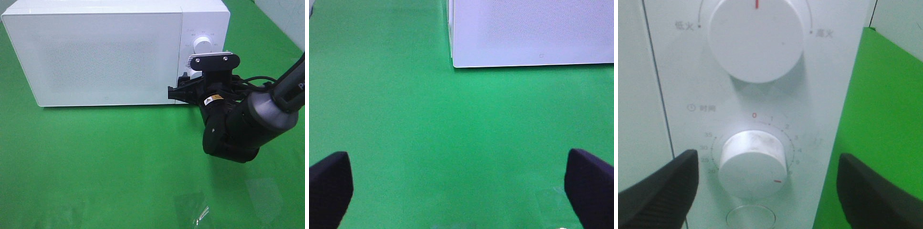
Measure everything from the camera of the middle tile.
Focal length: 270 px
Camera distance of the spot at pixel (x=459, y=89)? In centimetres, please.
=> About 51.2 centimetres.
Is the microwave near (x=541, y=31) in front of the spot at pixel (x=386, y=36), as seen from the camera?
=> Yes.
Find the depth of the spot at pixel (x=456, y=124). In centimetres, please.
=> About 46.0 centimetres.
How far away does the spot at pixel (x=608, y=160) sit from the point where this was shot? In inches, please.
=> About 16.7 inches.
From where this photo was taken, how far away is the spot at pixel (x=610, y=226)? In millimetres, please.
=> About 94 millimetres.
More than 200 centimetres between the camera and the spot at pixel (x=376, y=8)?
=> No.
